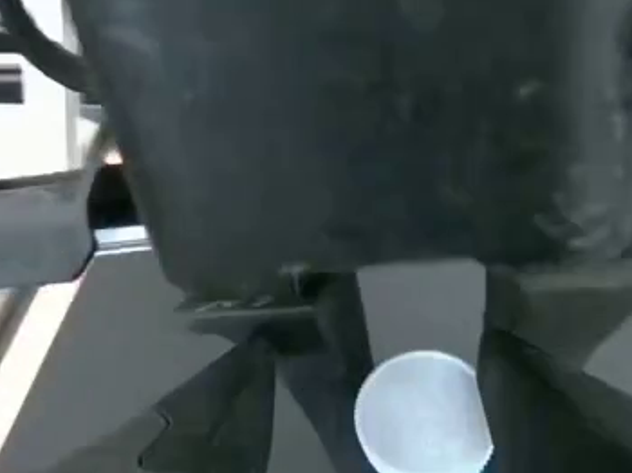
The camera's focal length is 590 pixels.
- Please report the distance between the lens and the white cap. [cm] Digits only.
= 10.3
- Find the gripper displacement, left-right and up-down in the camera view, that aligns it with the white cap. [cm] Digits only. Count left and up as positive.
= -0.7, -0.7
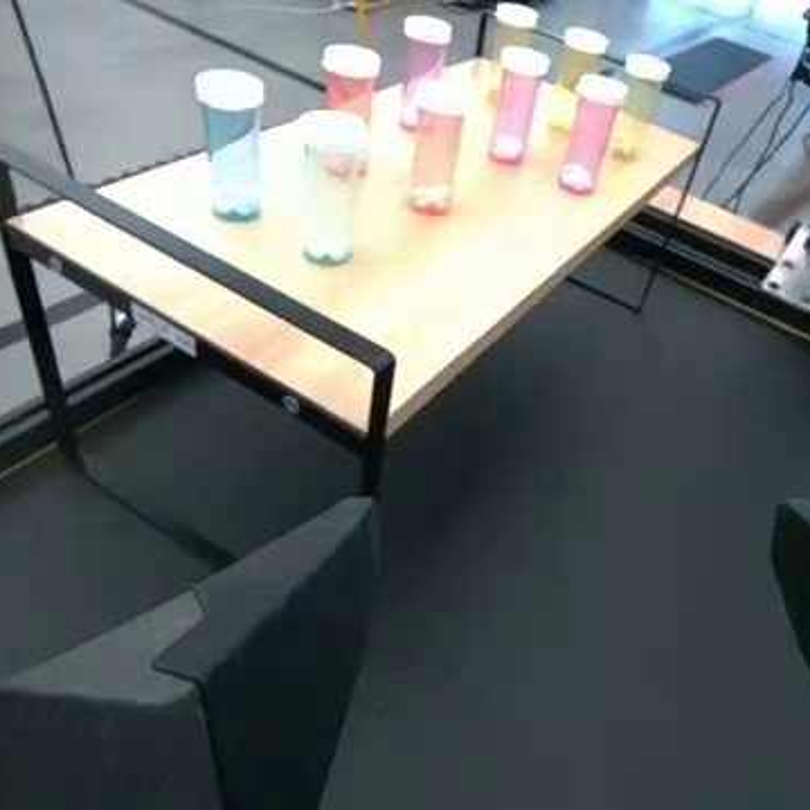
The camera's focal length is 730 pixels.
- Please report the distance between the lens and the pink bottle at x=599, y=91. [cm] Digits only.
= 41.2
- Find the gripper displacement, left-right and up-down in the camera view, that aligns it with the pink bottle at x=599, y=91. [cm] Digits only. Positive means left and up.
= -4.3, 8.6
